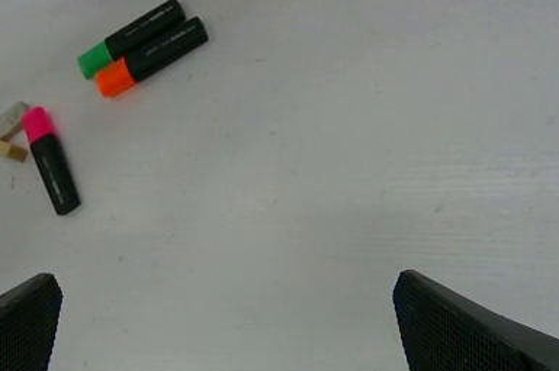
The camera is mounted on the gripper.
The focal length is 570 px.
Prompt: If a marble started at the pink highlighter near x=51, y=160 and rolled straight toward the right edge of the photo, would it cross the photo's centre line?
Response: yes

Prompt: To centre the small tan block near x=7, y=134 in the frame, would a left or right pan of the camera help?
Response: left

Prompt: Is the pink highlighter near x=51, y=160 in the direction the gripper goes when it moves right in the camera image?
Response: no

